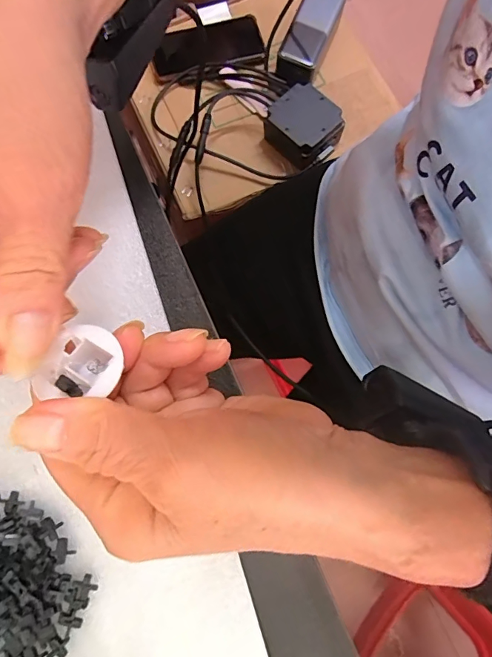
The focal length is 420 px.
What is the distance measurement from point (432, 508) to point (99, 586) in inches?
5.92

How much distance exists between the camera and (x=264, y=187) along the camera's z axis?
21.49 inches

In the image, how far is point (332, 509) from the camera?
0.139 metres

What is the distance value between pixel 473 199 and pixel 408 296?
0.293 ft

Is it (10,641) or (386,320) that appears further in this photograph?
(386,320)

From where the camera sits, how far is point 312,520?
0.454 ft

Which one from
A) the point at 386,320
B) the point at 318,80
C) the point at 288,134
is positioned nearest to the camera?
the point at 386,320

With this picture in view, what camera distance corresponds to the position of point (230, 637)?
0.653 feet

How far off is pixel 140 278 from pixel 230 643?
0.178 meters

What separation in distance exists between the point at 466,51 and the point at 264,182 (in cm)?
36.5

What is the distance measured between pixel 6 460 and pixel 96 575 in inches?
2.73

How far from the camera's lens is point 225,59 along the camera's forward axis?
1.868ft

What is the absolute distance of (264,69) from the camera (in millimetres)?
569

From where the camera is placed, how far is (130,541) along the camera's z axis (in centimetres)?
13.9

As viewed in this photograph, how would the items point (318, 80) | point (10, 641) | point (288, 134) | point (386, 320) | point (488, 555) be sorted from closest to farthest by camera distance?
point (488, 555), point (10, 641), point (386, 320), point (288, 134), point (318, 80)

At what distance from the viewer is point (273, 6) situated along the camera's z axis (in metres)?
0.597

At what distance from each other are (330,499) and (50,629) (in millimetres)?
148

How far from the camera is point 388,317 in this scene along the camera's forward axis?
322 mm

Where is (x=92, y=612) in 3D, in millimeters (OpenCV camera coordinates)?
(-68, 126, 198)

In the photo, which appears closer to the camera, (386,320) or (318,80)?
(386,320)

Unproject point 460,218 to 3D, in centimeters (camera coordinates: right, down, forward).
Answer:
(11.9, -6.1, 22.7)

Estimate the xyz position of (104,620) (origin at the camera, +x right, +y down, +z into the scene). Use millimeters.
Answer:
(-63, 129, 197)

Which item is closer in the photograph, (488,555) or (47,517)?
(488,555)
